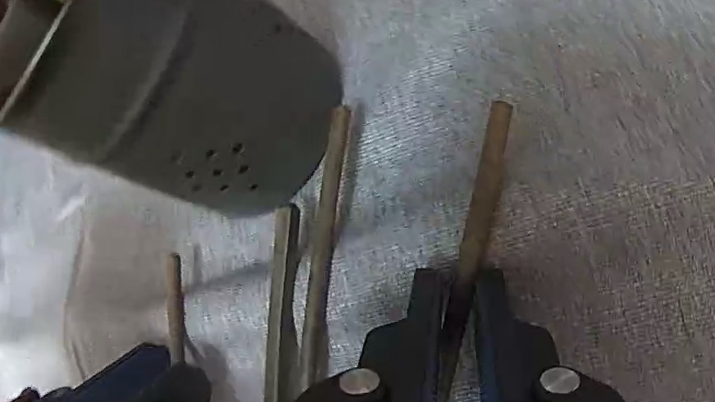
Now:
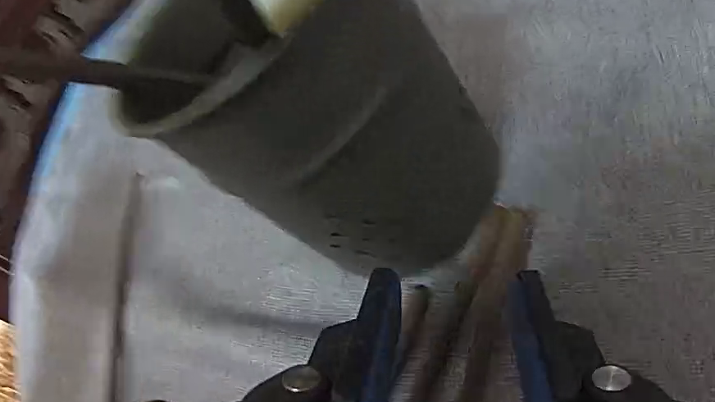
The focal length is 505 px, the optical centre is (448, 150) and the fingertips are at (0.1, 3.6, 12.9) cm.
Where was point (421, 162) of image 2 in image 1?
[245, 90]
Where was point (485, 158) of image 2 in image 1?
[317, 68]
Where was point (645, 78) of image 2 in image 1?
out of view
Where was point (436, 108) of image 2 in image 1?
[244, 28]
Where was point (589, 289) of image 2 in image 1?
[445, 159]
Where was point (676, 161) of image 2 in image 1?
[503, 17]
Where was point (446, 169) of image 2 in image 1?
[275, 84]
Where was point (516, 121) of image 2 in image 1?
[347, 29]
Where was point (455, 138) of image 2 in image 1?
[275, 54]
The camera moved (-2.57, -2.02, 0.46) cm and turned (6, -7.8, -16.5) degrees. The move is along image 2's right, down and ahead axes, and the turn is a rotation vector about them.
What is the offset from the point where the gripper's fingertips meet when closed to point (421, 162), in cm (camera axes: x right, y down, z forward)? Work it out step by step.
Match in image 1: (245, 90)
Lens distortion: too large to triangulate
Estimated depth ≈ 13.5 cm
Right of the camera = (x − centre x) × depth ÷ focal length = (421 − 448) × 13.5 ÷ 505 = -0.7 cm
Down from the camera = (y − centre y) × depth ÷ focal length = (162 − 150) × 13.5 ÷ 505 = 0.3 cm
From the fingertips = (right, down, depth) − fingertips = (-0.7, 0.3, 13.5) − (0.1, 3.6, 12.9) = (-0.8, -3.3, 0.6) cm
Is that point where the fingertips would close? no
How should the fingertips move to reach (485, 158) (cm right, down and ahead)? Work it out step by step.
Match in image 1: (317, 68)
Lens distortion: small
With the camera's turn undone = (317, 68) rotated by (-6, 7.8, 16.5) degrees = (409, 99)
Disparity in x = 409 − 485 = -76 px
Pixels from centre = 409 − 448 = -39 px
Depth = (focal length × move right − pixels from centre × move ahead) ÷ disparity = (505 × (-2.57) − (-39) × 0.46) ÷ (-76) = (-1297.85 − (-17.94)) ÷ (-76) = -1279.91 ÷ (-76) = 16.8 cm
Right of the camera = (x − centre x) × depth ÷ focal length = (485 − 448) × 16.8 ÷ 505 = 1.2 cm
Down from the camera = (y − centre y) × depth ÷ focal length = (158 − 150) × 16.8 ÷ 505 = 0.3 cm
From the fingertips = (right, down, depth) − fingertips = (1.2, 0.3, 16.8) − (0.1, 3.6, 12.9) = (1.1, -3.3, 3.9) cm
Is that point where the fingertips would close? no
